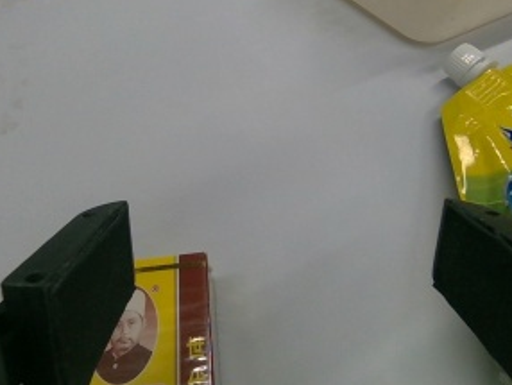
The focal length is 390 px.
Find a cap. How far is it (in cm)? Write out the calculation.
Pixel: (466, 63)
Opposite edges: (454, 50), (479, 75)
Size in pixels = √((479 - 454)² + (75 - 50)²) = 35 px
True size ≈ 2.1 cm
Depth = focal length · true size / size in pixels = 390 · 2.1 / 35 = 23.4 cm
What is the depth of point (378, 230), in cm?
17.6
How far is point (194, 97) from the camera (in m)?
0.24
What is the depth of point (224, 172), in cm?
20.2
